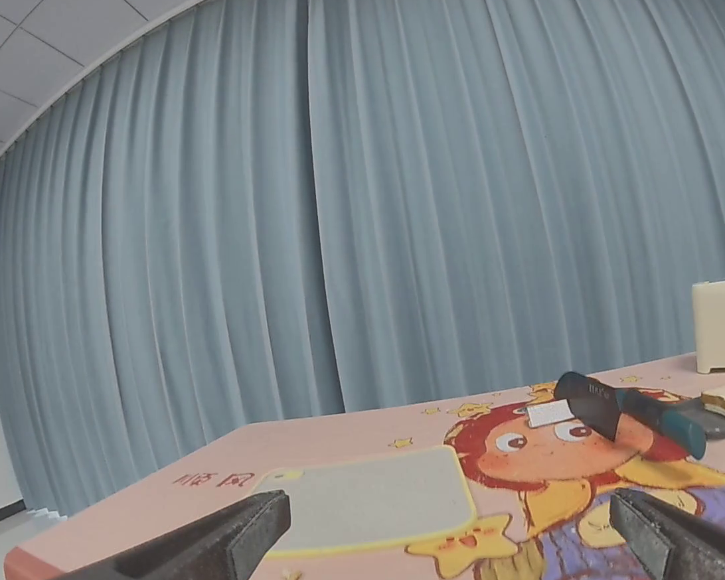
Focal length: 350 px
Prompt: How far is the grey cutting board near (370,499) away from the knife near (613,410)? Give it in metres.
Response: I'd say 0.282 m.

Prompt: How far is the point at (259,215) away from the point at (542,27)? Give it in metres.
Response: I'd say 1.422 m.

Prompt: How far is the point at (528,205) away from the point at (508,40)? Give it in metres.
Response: I'd say 0.746 m.

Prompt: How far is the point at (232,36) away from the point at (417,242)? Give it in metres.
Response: I'd say 1.490 m.

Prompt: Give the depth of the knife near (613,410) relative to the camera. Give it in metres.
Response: 0.299 m or so.

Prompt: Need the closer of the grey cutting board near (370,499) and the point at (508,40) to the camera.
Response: Closer: the grey cutting board near (370,499)

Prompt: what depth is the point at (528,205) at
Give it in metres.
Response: 1.135 m from the camera.

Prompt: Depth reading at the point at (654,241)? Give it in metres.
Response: It's about 1.007 m away.

